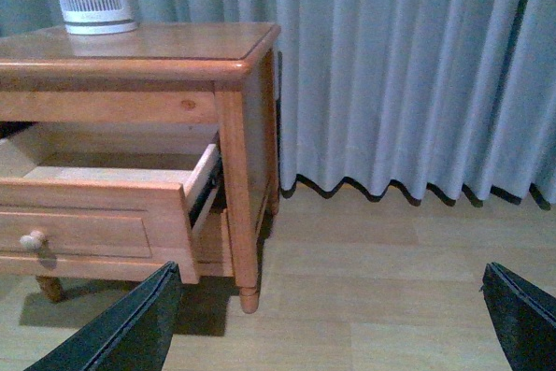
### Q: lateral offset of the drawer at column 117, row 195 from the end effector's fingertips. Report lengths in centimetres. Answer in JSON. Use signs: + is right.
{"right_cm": -21}

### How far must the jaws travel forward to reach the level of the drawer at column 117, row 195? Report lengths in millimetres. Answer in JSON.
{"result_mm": 272}

